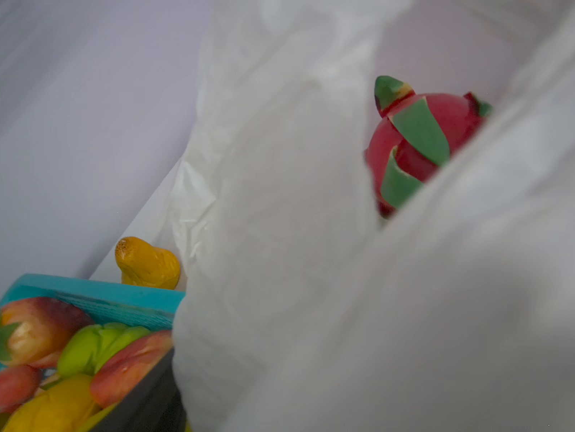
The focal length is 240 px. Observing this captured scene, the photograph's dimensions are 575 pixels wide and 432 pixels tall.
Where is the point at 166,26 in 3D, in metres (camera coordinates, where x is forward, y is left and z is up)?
(0.405, 0.204, 0.299)

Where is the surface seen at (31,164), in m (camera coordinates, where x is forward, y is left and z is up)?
(0.344, 0.364, 0.068)

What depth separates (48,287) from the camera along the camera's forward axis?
0.818 feet

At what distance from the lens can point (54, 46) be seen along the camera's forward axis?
1.064ft

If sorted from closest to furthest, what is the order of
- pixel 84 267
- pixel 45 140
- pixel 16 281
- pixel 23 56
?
1. pixel 16 281
2. pixel 23 56
3. pixel 45 140
4. pixel 84 267

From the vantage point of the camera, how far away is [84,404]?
0.205m

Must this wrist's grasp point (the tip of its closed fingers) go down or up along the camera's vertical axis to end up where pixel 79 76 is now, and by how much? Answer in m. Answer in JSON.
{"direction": "up", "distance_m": 0.240}

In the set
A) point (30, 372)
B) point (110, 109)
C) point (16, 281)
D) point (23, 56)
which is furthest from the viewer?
point (110, 109)

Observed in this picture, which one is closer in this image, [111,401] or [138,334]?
[111,401]

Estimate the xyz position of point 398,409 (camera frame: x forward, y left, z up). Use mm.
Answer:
(65, -30, -48)

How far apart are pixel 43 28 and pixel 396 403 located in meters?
0.507

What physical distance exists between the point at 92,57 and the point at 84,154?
5.31 inches

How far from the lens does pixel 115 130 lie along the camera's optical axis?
0.400 metres

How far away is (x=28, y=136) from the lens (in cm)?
33.3

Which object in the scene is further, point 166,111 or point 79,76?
point 166,111

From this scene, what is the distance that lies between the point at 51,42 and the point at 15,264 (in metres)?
0.302

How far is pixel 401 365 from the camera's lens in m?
0.074

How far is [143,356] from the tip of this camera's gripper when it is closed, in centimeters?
14.0

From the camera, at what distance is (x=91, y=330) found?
0.850ft

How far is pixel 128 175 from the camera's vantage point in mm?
434

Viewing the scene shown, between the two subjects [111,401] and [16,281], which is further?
[16,281]

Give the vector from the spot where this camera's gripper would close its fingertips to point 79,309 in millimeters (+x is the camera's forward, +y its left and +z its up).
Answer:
(177, 231, -47)

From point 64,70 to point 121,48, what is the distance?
84 millimetres

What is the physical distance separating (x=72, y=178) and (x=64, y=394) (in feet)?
0.993

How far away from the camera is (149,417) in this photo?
0.204 feet

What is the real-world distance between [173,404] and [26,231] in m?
0.460

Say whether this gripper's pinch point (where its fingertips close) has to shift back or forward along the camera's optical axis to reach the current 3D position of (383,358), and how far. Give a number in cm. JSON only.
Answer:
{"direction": "back", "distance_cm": 2.0}
